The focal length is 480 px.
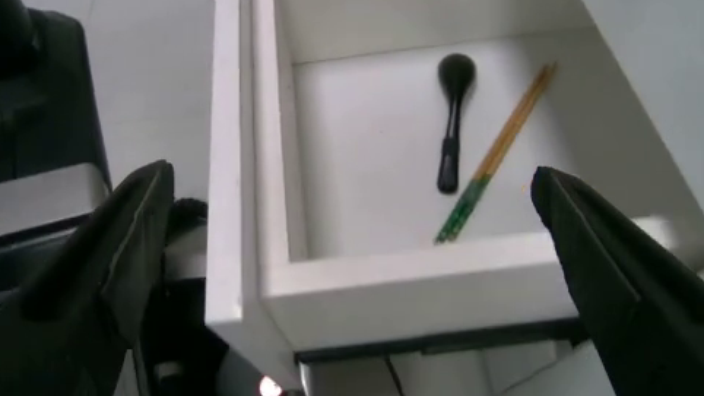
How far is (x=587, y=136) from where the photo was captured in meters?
0.459

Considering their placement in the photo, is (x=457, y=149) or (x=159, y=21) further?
(x=159, y=21)

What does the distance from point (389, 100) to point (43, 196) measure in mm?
322

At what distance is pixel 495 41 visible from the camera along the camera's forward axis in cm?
51.7

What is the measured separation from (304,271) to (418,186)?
0.189 m

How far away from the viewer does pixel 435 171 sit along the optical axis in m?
0.451

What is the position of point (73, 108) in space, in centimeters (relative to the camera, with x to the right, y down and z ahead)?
(-23.2, -7.4, 38.3)

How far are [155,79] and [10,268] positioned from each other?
14.83 inches

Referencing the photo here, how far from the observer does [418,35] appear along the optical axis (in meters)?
0.499

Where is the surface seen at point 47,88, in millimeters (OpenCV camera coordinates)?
(-259, -93, 388)

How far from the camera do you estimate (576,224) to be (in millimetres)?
108

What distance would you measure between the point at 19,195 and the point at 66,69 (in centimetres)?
12.6

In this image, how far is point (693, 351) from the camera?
7.4 cm

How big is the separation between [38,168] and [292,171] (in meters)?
0.198

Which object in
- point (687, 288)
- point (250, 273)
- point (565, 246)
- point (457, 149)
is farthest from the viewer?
point (457, 149)

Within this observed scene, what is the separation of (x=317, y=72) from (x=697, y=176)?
35.7cm

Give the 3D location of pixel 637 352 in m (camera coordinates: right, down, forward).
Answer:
(0.050, 0.027, 0.087)

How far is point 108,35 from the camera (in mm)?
684

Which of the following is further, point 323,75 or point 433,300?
point 323,75

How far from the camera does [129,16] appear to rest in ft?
2.293

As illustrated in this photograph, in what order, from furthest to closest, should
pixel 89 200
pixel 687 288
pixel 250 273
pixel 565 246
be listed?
pixel 89 200 → pixel 250 273 → pixel 565 246 → pixel 687 288

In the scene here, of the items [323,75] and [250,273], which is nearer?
[250,273]

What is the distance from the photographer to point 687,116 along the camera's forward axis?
0.837 feet
